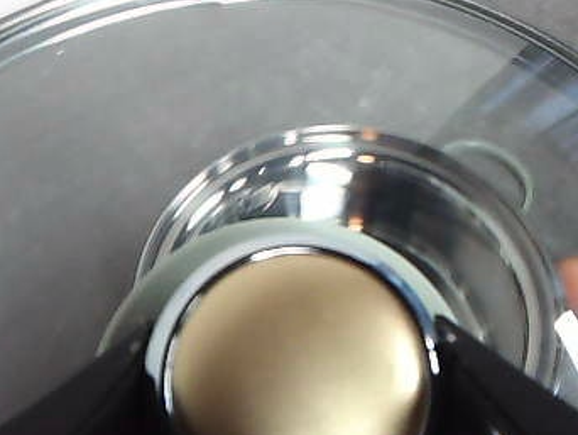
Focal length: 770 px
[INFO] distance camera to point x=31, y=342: 52.6 cm.
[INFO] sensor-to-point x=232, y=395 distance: 10.4 cm.
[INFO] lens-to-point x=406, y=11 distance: 22.8 cm.
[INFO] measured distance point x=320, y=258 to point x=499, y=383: 3.1 cm.
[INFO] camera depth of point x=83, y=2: 20.9 cm.
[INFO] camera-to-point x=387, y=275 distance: 11.5 cm.
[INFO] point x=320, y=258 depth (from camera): 11.5 cm.
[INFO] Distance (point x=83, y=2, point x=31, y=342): 36.8 cm.
